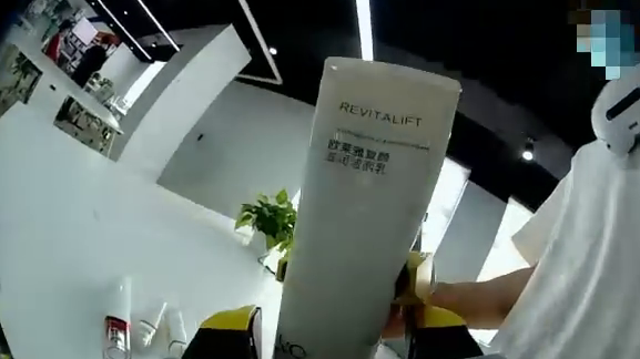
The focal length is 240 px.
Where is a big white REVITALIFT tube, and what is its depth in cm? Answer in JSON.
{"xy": [384, 116], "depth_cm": 7.0}
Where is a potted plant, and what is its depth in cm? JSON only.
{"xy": [271, 216], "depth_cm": 116.2}
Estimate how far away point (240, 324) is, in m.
0.083
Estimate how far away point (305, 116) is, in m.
3.089
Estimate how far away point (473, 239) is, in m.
2.484
